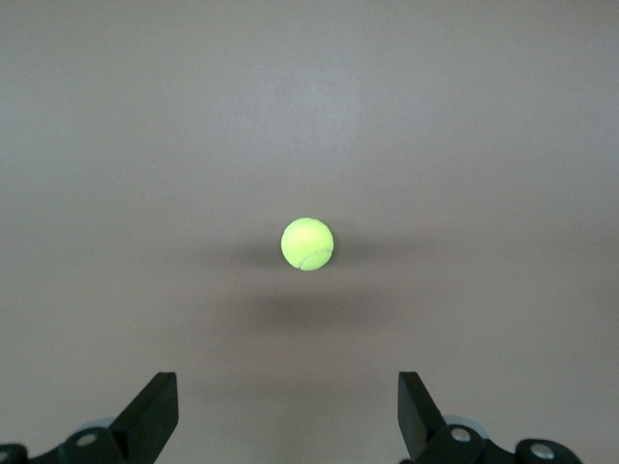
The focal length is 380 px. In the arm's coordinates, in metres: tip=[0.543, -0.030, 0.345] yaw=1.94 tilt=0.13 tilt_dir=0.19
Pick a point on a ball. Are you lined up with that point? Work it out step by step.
Ball: at (308, 243)
Spot straight below the gripper: (309, 235)
Gap right in the picture ~ -0.001 m
Gap up in the picture ~ -0.009 m
Picture right, in the arm's axes = (cos(yaw), sin(yaw)) = (cos(1.94), sin(1.94)) = (-0.361, 0.933)
Picture up, in the arm's axes = (-sin(yaw), cos(yaw)) = (-0.933, -0.361)
Move = gap right * picture right + gap up * picture up = -0.001 * (-0.361, 0.933) + (-0.009) * (-0.933, -0.361) = (0.009, 0.002) m
New position = tip + move = (0.543, -0.030) + (0.009, 0.002) = (0.552, -0.028) m
Length of the move = sqrt(0.009**2 + 0.002**2) = 0.009 m
Lined up (within 0.02 m)? 0.009 < 0.02, so yes
